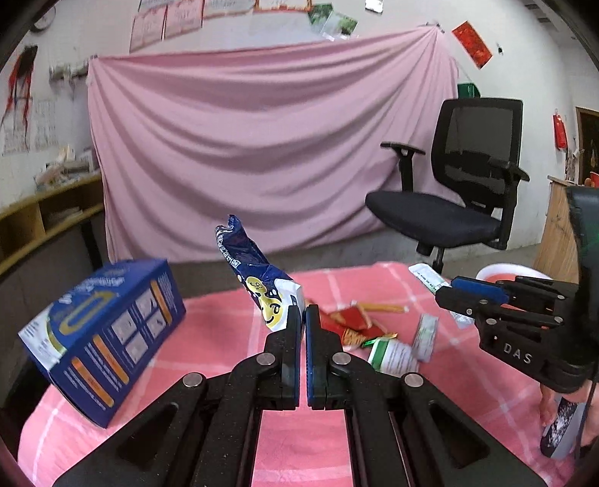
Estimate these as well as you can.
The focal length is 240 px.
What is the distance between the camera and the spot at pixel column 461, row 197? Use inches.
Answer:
Roughly 33.7 in
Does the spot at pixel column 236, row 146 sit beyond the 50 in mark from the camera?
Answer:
No
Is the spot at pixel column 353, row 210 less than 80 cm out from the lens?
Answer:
No
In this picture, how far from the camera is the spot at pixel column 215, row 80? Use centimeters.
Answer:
Roughly 76.8 cm
